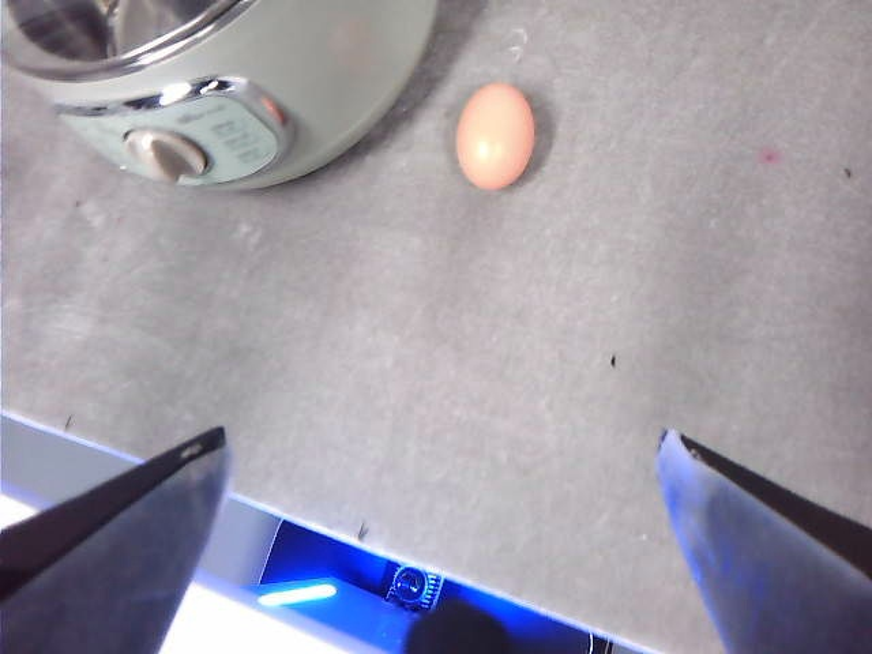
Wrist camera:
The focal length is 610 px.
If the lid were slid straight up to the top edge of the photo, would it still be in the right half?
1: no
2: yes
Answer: 1
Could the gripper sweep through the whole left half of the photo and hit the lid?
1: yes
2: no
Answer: 1
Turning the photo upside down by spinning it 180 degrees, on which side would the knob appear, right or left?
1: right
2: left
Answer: 1
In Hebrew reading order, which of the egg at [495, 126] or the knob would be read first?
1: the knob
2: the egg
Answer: 2
